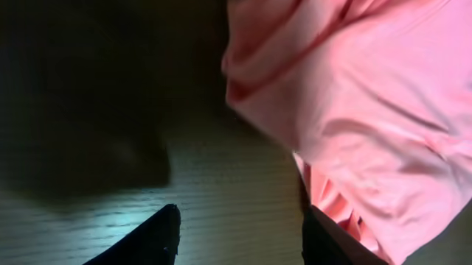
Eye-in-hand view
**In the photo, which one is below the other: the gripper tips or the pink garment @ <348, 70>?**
The gripper tips.

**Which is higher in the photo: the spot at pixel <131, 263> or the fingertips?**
The fingertips.

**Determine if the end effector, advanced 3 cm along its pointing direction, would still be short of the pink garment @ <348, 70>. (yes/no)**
Yes.

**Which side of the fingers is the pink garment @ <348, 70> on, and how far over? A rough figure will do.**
Right: 0.06 m.

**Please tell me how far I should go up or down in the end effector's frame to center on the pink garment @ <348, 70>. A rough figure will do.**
Up: 0.04 m.

